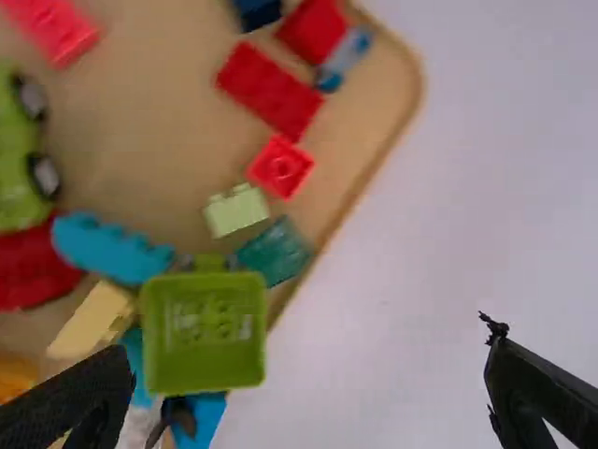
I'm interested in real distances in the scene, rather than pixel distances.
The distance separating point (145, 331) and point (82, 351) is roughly 4.2 cm.
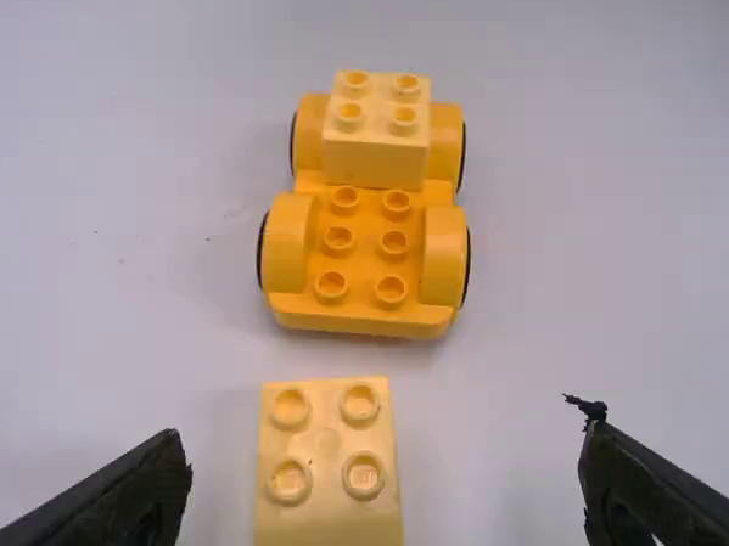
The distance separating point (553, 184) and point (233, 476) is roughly 15.2 cm.
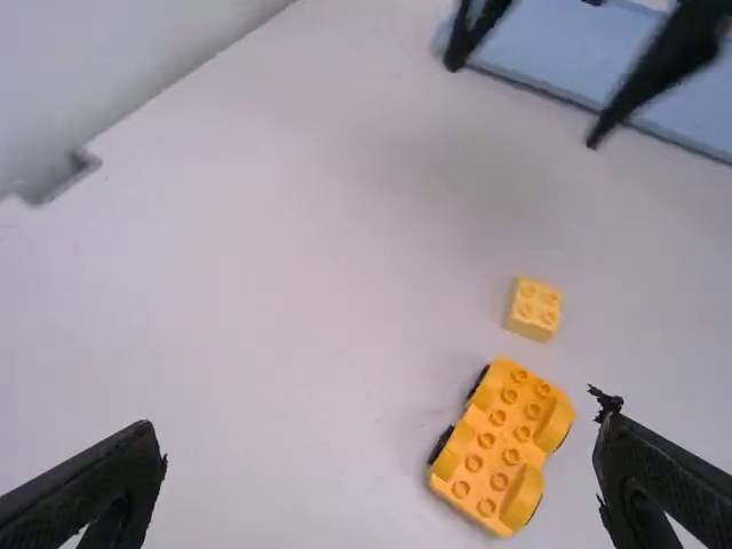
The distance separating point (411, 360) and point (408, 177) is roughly 17.8 cm.
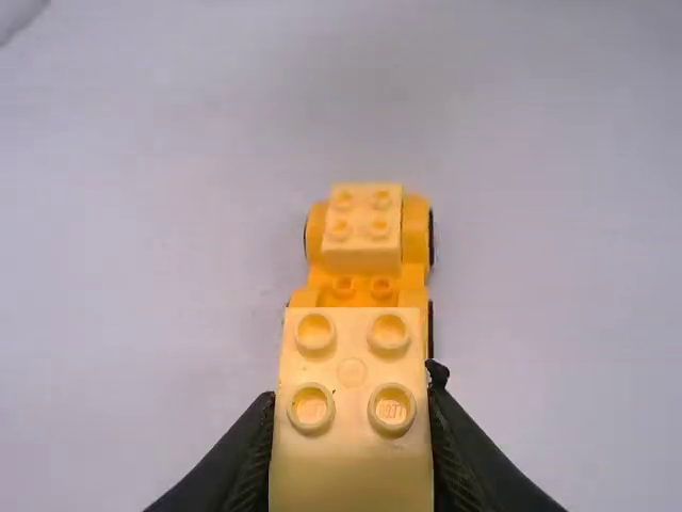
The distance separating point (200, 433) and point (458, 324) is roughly 12.0 cm.
